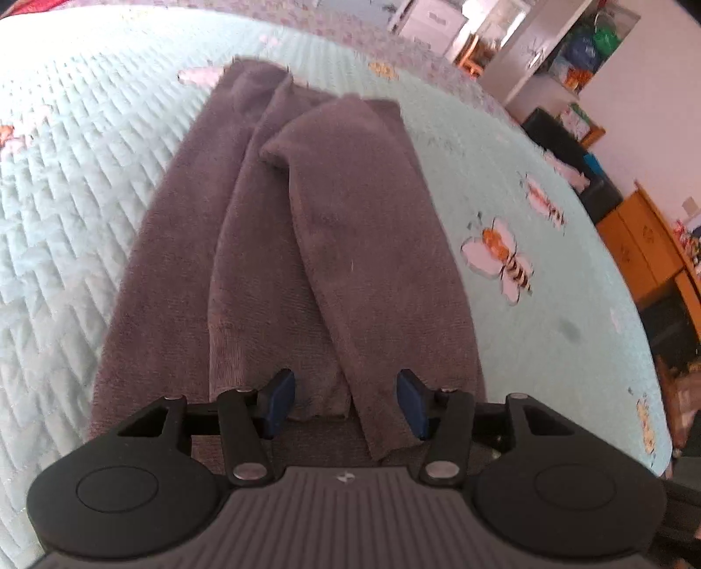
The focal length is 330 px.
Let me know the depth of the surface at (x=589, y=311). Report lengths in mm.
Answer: approximately 376 millimeters
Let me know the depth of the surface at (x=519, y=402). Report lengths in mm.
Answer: approximately 83 millimeters
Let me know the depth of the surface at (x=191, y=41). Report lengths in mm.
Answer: approximately 355 millimeters
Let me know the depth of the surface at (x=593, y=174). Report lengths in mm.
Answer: approximately 1381 millimeters
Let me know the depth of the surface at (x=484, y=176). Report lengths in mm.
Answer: approximately 448 millimeters
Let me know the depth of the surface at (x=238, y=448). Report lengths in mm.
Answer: approximately 69 millimeters
